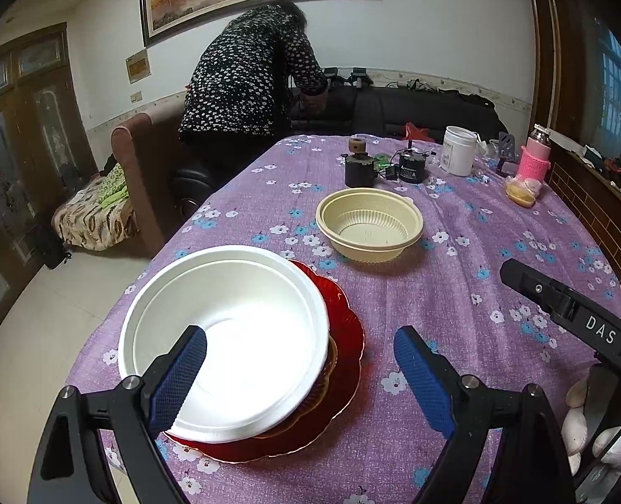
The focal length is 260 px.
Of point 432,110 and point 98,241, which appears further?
point 98,241

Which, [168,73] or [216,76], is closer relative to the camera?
[216,76]

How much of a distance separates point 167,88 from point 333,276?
2.354 metres

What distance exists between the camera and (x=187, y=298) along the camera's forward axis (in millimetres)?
197

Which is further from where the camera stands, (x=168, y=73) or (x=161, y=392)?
(x=168, y=73)

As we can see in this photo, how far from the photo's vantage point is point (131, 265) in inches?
57.40

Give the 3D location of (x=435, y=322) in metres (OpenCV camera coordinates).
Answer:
(0.138, 0.076, 0.250)

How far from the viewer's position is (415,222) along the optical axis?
319 mm

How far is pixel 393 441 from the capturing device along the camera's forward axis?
0.161 meters

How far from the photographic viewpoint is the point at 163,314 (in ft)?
0.590

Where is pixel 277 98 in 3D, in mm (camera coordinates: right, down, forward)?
(-104, -508, 732)

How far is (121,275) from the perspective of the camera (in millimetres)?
1388

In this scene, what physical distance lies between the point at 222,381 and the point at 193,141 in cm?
83.9

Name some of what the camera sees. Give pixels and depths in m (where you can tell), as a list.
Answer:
- brown armchair (144,172): 1.081 m
- white tub (460,150): 0.486 m
- flowered tablecloth (448,293): 0.278 m
- person (252,81): 0.658 m
- white bowl (227,343): 0.190 m
- pink bottle (535,156)

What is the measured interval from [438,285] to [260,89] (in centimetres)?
74.1

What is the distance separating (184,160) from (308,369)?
1553mm

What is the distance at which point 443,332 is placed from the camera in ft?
0.786

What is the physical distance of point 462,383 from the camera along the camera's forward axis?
0.067 m
